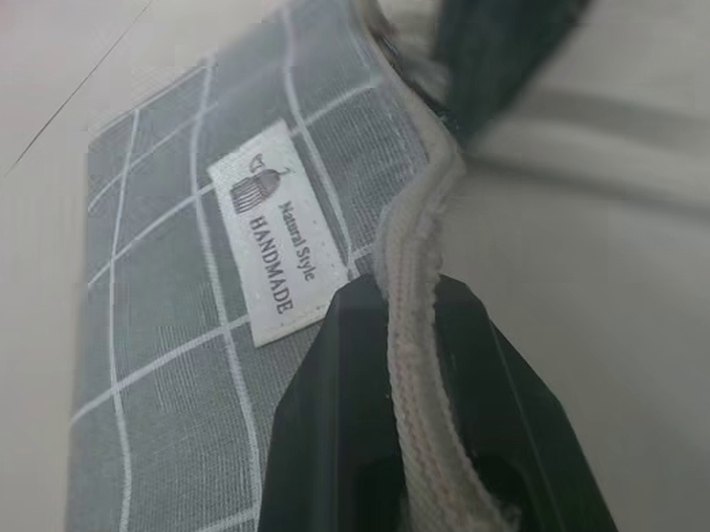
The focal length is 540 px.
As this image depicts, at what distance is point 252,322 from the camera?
11.4 cm

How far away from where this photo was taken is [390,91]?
0.12 metres

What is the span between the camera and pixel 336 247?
4.28 inches

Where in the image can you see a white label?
(266, 245)

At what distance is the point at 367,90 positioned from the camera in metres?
0.12

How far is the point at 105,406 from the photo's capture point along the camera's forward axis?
5.12 inches

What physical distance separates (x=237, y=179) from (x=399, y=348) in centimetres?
8.4

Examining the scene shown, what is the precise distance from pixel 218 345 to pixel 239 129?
6.2 cm

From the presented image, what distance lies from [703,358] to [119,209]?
162mm

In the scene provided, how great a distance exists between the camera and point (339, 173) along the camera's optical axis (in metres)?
0.12

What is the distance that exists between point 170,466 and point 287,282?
1.76 inches

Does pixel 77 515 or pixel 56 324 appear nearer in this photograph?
pixel 77 515

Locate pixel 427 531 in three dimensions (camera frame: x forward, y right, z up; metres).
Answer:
(0.056, 0.007, -0.027)

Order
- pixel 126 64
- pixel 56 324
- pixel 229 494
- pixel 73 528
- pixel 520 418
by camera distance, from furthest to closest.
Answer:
pixel 126 64 > pixel 56 324 > pixel 73 528 > pixel 229 494 > pixel 520 418

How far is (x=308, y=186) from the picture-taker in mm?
120

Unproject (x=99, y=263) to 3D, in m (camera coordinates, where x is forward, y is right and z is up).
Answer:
(0.167, -0.080, 0.001)

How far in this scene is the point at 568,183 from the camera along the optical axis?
139 millimetres

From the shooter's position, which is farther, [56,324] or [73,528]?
[56,324]
